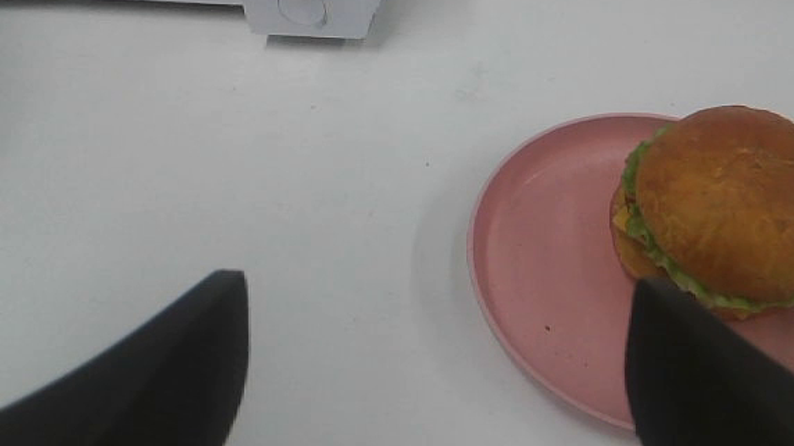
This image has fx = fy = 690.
- the burger at (x=736, y=207) less than 0.1 meters from the end effector fingertips
(yes/no)
- No.
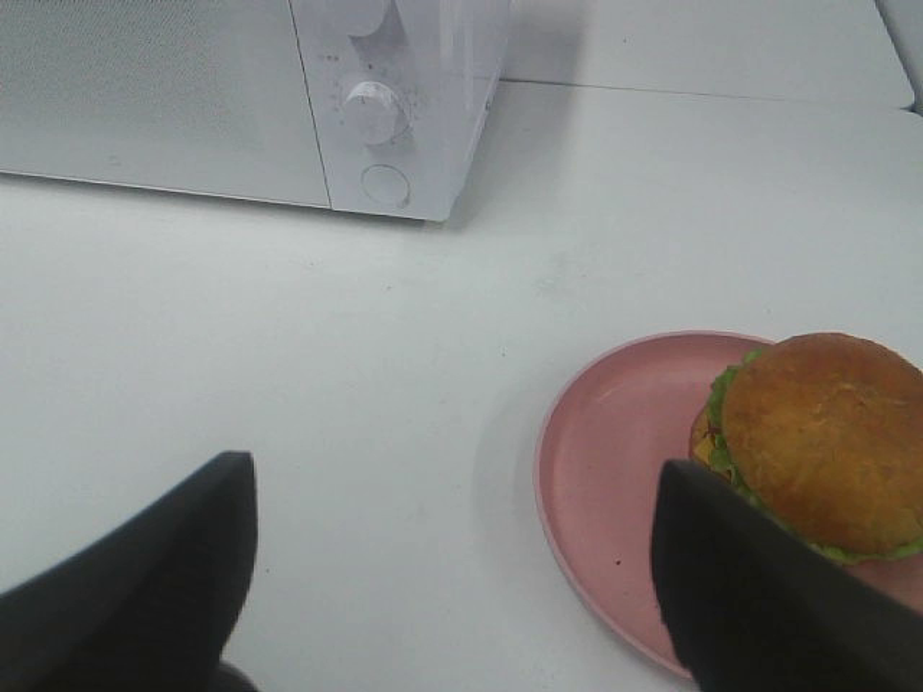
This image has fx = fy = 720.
- the pink plate at (x=613, y=460) less than 0.19 meters from the end effector fingertips
(yes/no)
- No.
